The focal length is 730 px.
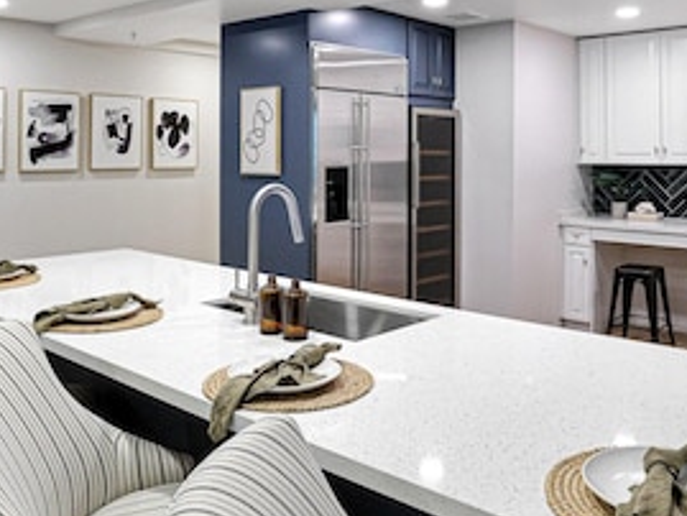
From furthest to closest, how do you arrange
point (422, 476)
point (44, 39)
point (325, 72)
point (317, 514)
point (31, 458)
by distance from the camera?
point (44, 39) → point (325, 72) → point (31, 458) → point (422, 476) → point (317, 514)

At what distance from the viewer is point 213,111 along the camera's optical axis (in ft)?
21.6

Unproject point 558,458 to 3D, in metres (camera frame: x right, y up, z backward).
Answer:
(0.36, -0.32, -1.25)

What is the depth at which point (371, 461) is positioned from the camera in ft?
4.12

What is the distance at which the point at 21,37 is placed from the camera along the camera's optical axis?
5226mm

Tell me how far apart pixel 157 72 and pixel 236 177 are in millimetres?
1789

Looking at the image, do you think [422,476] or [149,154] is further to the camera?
[149,154]

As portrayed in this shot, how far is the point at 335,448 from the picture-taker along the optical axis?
4.30 ft

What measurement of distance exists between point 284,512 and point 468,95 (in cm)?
466

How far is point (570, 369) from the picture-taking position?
67.5 inches

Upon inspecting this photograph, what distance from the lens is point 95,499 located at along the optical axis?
1654 mm

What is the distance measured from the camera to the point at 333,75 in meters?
4.45

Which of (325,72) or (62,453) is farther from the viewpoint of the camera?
(325,72)

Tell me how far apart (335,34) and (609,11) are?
1808 millimetres

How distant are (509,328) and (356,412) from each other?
2.52ft

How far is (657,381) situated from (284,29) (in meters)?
3.49

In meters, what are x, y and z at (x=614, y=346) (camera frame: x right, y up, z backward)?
(0.70, -0.22, -1.90)

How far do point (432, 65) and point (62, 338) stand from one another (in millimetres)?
3706

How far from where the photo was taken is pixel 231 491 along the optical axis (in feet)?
2.91

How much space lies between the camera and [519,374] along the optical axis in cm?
168

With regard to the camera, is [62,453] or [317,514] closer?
[317,514]

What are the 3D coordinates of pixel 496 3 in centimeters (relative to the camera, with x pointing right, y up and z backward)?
(96, 158, -432)

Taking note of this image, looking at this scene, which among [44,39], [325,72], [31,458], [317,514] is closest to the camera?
[317,514]
